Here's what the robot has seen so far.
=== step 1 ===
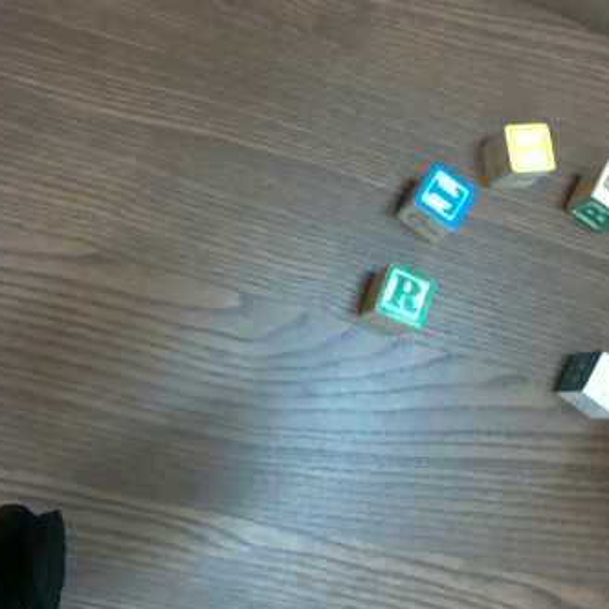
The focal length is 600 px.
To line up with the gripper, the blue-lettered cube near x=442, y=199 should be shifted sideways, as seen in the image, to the left.
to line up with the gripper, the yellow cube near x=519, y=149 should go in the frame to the left.
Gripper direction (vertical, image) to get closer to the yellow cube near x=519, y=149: up.
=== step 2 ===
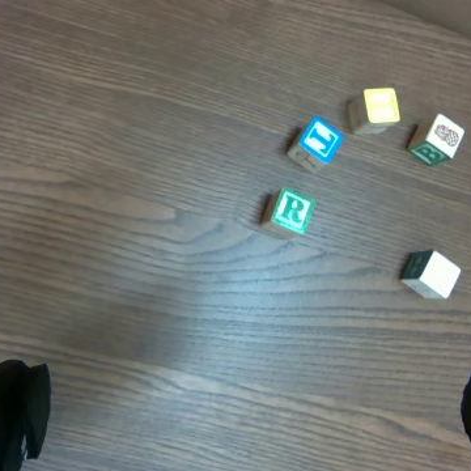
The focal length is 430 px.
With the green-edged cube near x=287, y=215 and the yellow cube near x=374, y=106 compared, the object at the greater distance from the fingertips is the yellow cube.
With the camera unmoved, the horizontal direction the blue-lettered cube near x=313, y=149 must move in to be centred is left.
